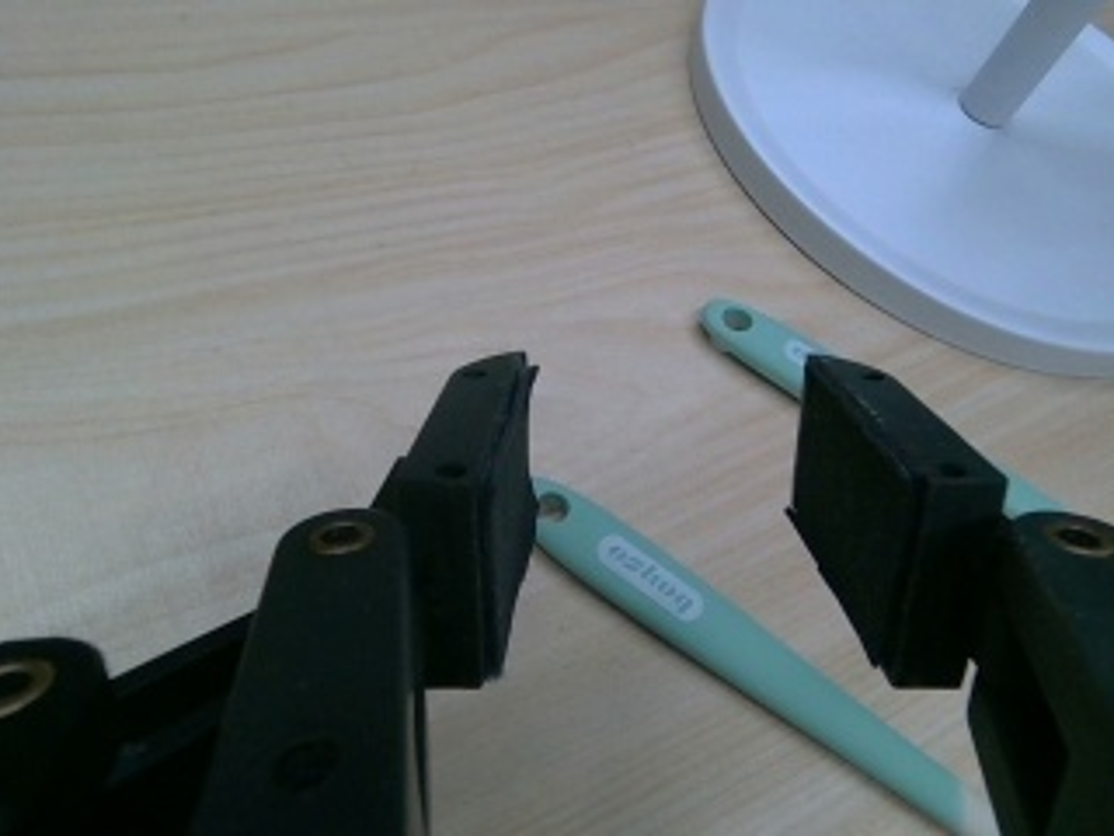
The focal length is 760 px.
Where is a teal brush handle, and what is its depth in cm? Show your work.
Location: (593, 545)
Opposite edges: (742, 688), (775, 643)
Span in pixels = sqrt((775 - 742)^2 + (688 - 643)^2) = 56 px
Actual span ≈ 1.1 cm
Distance = focal length * actual span / span in pixels = 760 * 1.1 / 56 = 14.9 cm
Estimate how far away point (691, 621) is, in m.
0.150
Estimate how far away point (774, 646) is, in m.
0.153
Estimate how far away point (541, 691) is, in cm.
14.3
